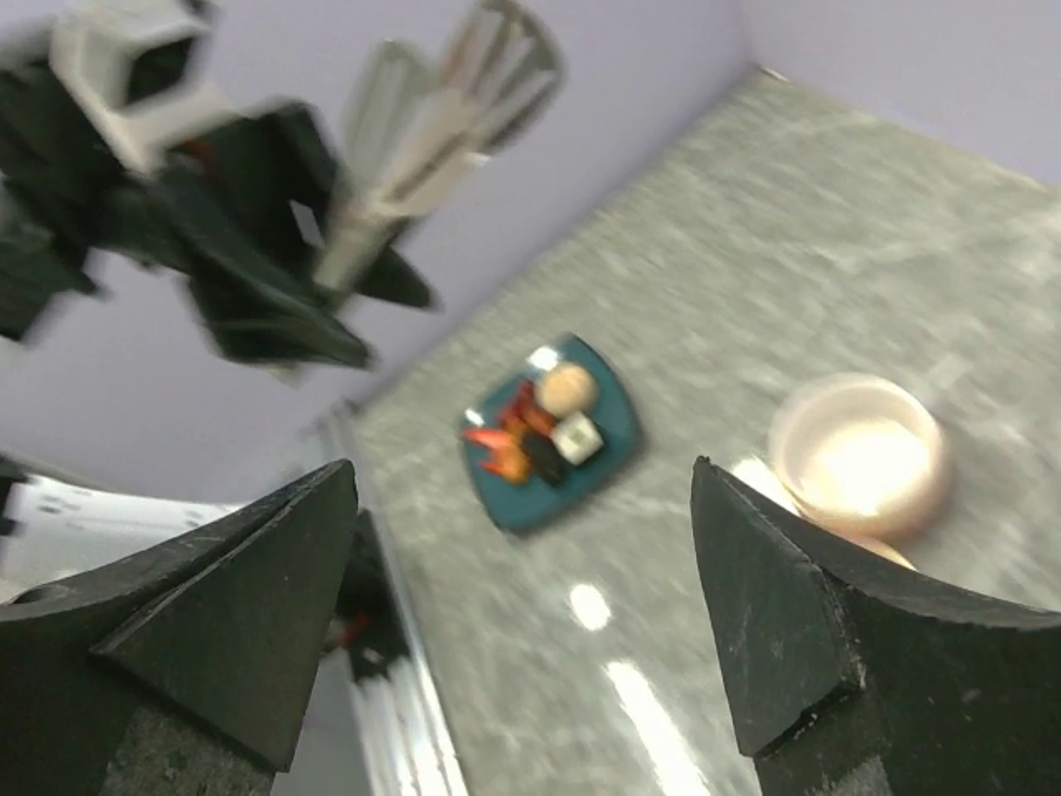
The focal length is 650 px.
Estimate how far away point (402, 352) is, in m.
0.898
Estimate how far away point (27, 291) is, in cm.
34.6
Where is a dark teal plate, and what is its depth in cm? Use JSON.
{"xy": [524, 506], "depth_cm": 64.6}
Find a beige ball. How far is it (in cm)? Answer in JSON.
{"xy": [566, 390], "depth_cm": 65.9}
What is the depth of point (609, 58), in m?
0.770
